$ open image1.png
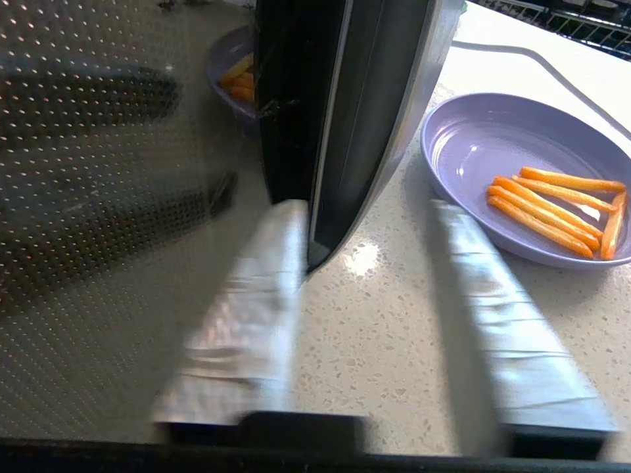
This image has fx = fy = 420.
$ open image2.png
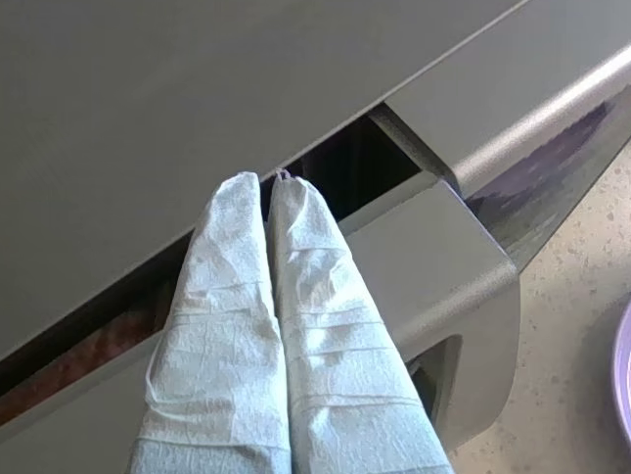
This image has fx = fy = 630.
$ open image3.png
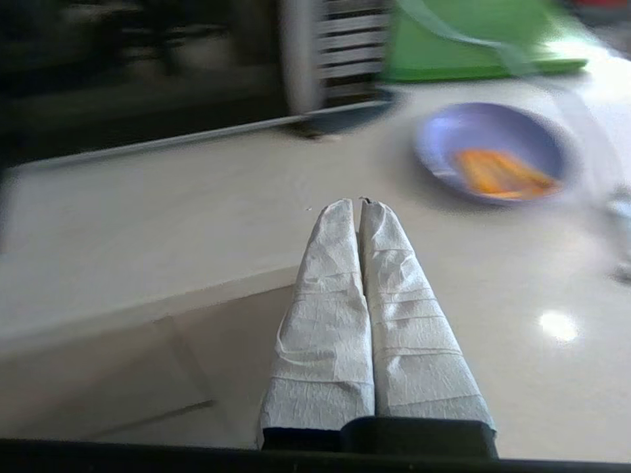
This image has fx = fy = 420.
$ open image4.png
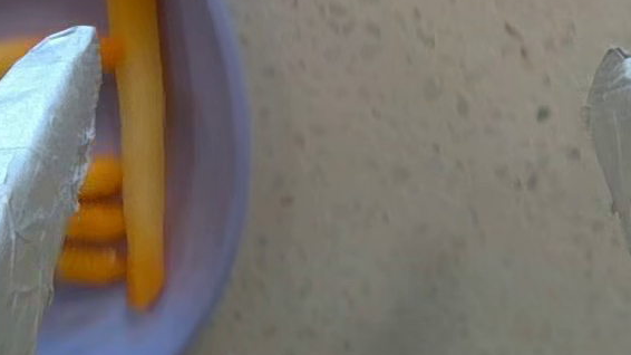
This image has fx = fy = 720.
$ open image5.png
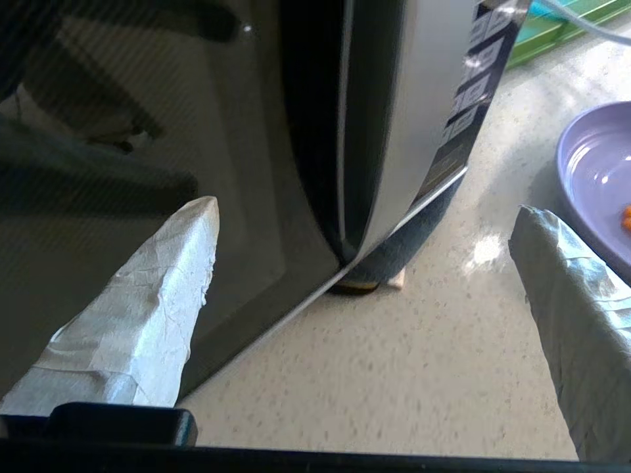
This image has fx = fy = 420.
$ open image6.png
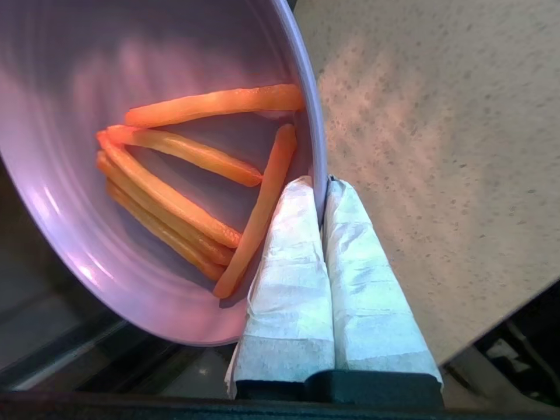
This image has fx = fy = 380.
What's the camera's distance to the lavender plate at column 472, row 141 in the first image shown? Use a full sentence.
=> The camera is separated from the lavender plate at column 472, row 141 in the first image shown by 15.3 in.
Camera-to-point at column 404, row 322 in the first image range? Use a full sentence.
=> Measured from the camera, the point at column 404, row 322 in the first image is 10.2 in away.
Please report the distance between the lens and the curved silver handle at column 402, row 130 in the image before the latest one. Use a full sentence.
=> The camera sees the curved silver handle at column 402, row 130 in the image before the latest one at a depth of 5.5 in.
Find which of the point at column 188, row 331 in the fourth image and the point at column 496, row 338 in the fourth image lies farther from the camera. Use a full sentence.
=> Between the point at column 188, row 331 in the fourth image and the point at column 496, row 338 in the fourth image, the greater distance from the camera belongs to the point at column 496, row 338 in the fourth image.
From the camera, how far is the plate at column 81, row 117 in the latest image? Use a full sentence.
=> Measured from the camera, the plate at column 81, row 117 in the latest image is 7.6 in away.
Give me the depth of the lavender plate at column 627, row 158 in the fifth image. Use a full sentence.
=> Measured from the camera, the lavender plate at column 627, row 158 in the fifth image is 13.6 in away.
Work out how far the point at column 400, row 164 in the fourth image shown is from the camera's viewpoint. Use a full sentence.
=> Along the camera's viewing axis, the point at column 400, row 164 in the fourth image shown is 7.0 in out.
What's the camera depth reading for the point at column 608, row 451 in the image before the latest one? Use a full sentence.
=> The distance from the camera to the point at column 608, row 451 in the image before the latest one is 3.0 in.
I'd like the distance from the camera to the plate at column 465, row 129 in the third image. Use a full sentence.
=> Looking through the camera, the plate at column 465, row 129 in the third image is about 24.4 in away.
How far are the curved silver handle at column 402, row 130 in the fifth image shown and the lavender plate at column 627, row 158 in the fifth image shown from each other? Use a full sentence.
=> The segment joining the curved silver handle at column 402, row 130 in the fifth image shown and the lavender plate at column 627, row 158 in the fifth image shown has a length of 12.3 in.
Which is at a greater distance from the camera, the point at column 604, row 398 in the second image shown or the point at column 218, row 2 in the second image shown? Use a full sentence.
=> As for the point at column 604, row 398 in the second image shown and the point at column 218, row 2 in the second image shown, the farther away is the point at column 604, row 398 in the second image shown.
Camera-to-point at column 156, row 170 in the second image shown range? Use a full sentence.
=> Measured from the camera, the point at column 156, row 170 in the second image shown is 5.1 in away.
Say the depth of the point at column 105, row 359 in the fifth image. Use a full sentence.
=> The point at column 105, row 359 in the fifth image is at a depth of 2.9 in.
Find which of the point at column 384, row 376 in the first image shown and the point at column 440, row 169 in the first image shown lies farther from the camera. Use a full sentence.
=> As for the point at column 384, row 376 in the first image shown and the point at column 440, row 169 in the first image shown, the farther away is the point at column 440, row 169 in the first image shown.
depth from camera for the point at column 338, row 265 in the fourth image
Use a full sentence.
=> The picture puts the point at column 338, row 265 in the fourth image at a depth of 7.6 in.
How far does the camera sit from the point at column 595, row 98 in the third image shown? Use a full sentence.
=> The camera is separated from the point at column 595, row 98 in the third image shown by 25.7 in.
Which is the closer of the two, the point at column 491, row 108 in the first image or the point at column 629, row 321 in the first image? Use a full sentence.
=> From the camera's viewpoint, the closer of the point at column 491, row 108 in the first image and the point at column 629, row 321 in the first image is the point at column 629, row 321 in the first image.
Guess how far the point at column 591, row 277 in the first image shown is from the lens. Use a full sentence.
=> The camera is separated from the point at column 591, row 277 in the first image shown by 12.2 in.
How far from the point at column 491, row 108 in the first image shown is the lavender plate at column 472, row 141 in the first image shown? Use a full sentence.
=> The Euclidean distance from the lavender plate at column 472, row 141 in the first image shown to the point at column 491, row 108 in the first image shown measures 1.8 in.
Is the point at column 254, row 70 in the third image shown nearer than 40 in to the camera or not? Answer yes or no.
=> yes
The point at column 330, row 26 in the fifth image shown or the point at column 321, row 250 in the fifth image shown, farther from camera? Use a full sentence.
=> Ranking the point at column 330, row 26 in the fifth image shown and the point at column 321, row 250 in the fifth image shown by depth, the farther comes out as the point at column 321, row 250 in the fifth image shown.
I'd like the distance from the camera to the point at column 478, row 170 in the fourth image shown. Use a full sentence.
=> Looking through the camera, the point at column 478, row 170 in the fourth image shown is about 7.0 in away.
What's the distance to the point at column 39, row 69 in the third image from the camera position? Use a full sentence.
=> From the lens, the point at column 39, row 69 in the third image is about 17.5 in away.
